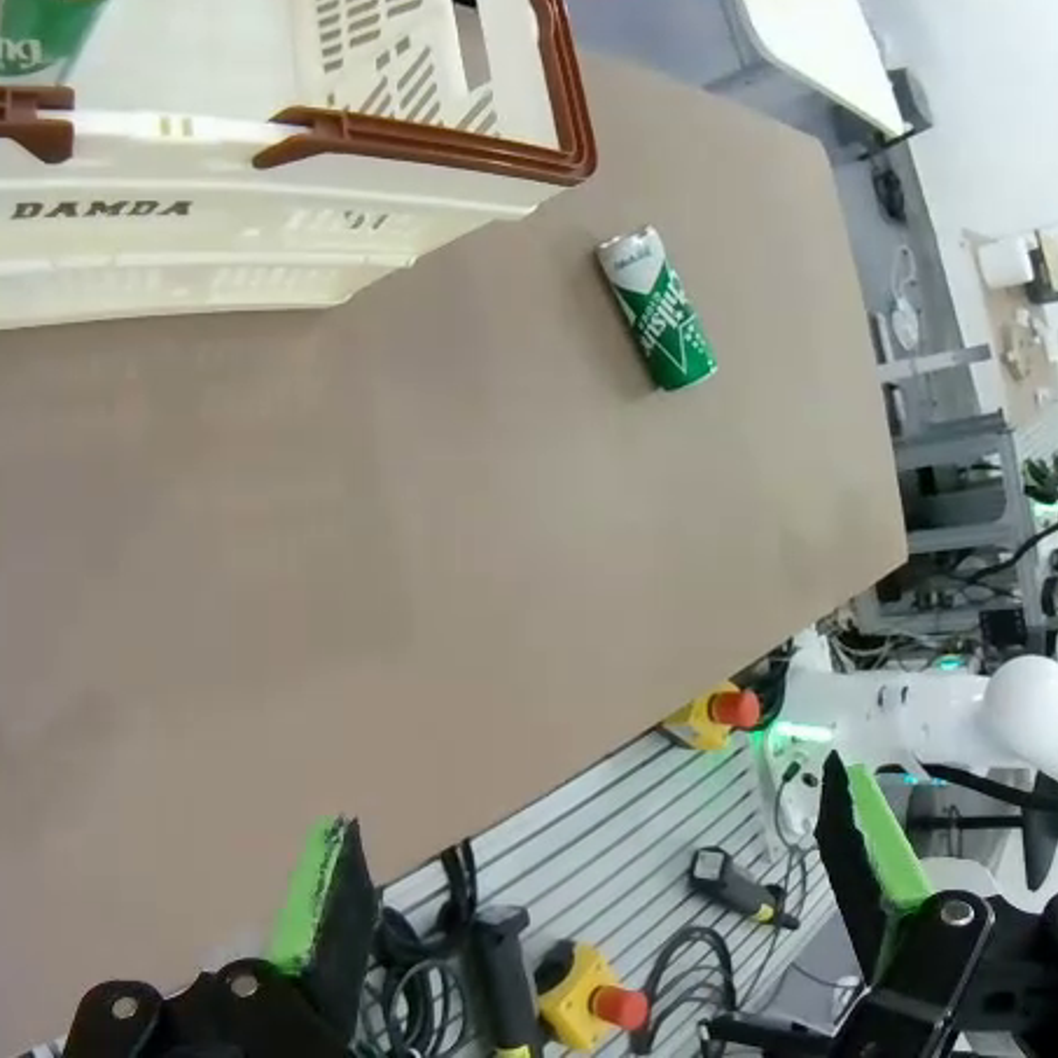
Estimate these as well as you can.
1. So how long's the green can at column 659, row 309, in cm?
14.9 centimeters
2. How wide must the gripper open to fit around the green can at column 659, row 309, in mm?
62 millimeters
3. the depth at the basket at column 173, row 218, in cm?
28.8 centimeters
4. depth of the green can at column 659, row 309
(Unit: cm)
71.6 centimeters
